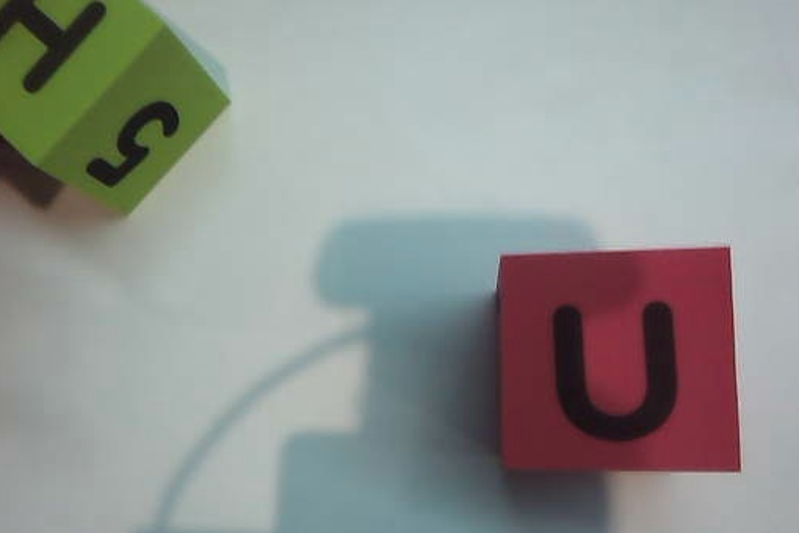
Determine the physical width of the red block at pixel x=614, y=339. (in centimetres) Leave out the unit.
5.1
